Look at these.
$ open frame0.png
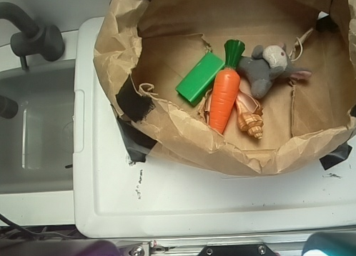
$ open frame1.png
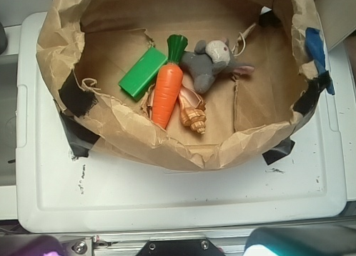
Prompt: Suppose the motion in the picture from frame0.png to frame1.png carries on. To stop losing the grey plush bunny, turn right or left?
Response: left

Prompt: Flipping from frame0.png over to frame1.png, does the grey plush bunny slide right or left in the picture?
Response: left

